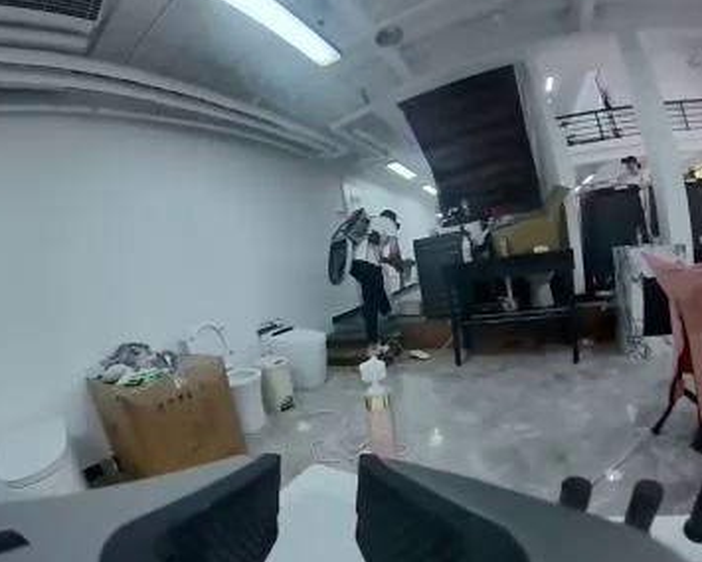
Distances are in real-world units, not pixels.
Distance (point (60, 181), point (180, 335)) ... 4.8 ft.
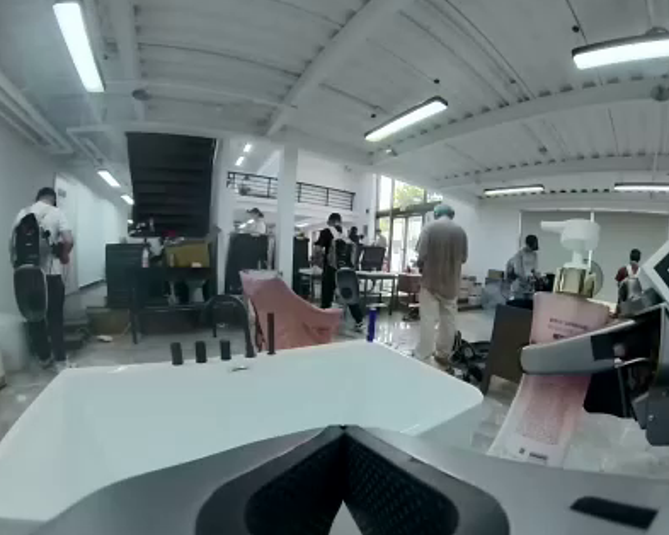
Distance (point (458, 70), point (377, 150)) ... 7.5 ft.
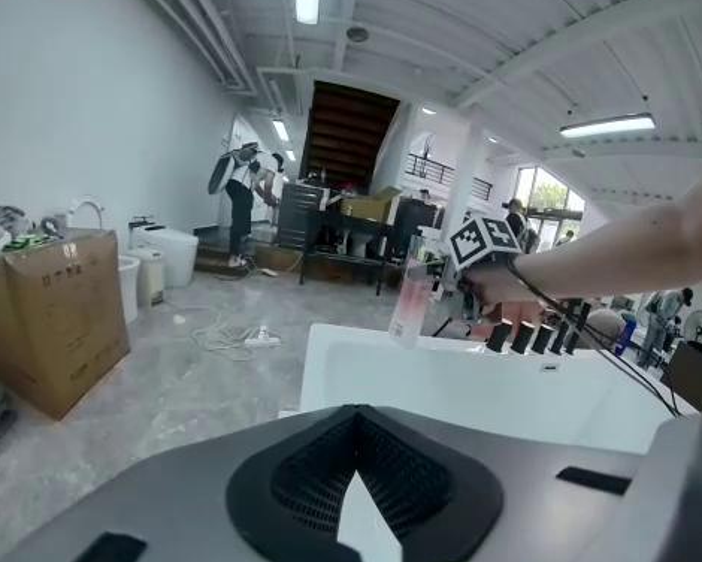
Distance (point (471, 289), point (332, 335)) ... 1.0 ft.
